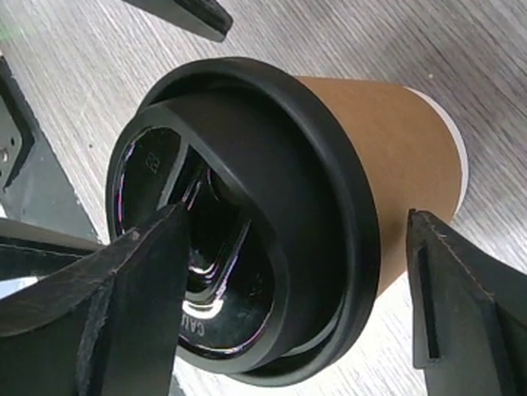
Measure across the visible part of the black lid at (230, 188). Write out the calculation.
Physical size ≈ 8.5 cm
Opposite edges: (166, 77), (331, 361)
Apparent size = √((331 − 166)² + (361 − 77)²) = 328 px
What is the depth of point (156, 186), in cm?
15.4
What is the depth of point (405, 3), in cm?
20.9
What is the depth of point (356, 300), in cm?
13.0
